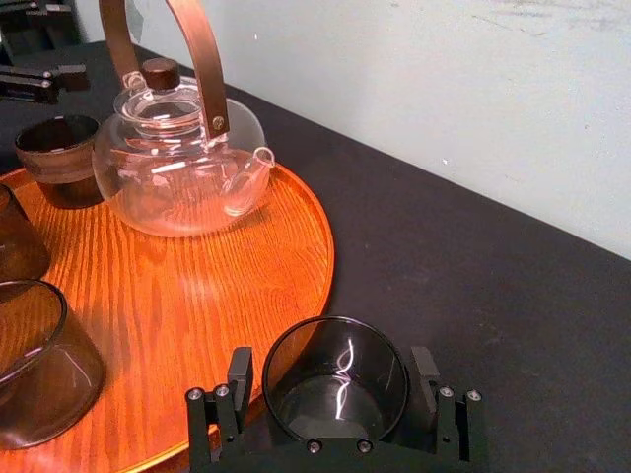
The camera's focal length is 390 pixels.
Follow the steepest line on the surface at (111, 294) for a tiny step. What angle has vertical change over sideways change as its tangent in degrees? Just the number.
1
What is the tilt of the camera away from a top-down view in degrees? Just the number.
49
